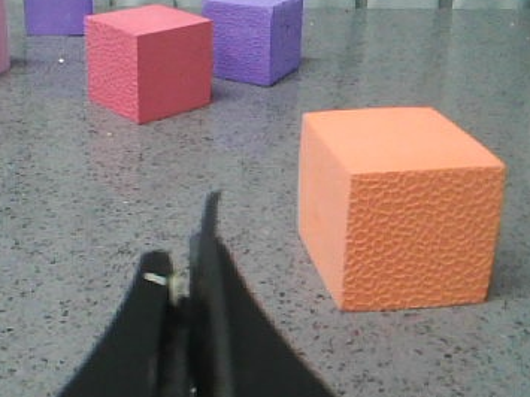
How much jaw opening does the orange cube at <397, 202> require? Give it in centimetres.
Approximately 8.4 centimetres
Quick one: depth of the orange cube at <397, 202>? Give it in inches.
Approximately 10.6 inches
